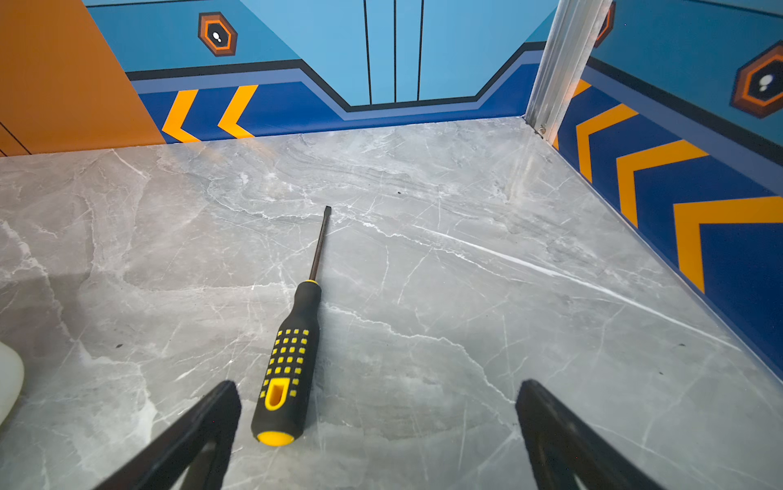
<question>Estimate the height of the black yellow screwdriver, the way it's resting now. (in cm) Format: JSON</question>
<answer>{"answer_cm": 2.8}</answer>
